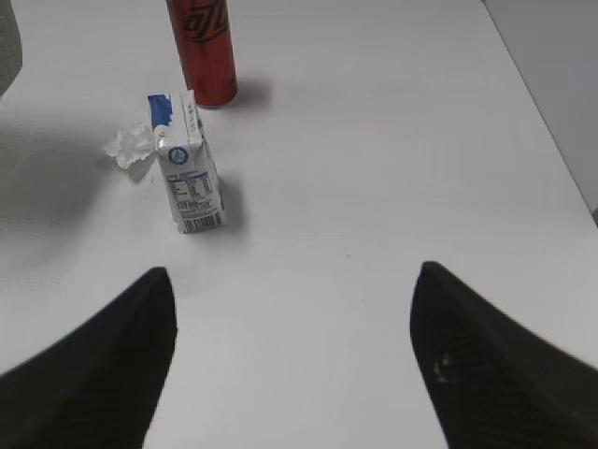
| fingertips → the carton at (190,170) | 9.2 in |
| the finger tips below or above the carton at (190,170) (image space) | below |
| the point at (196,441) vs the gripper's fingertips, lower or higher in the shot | lower |
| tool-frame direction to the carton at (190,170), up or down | down |
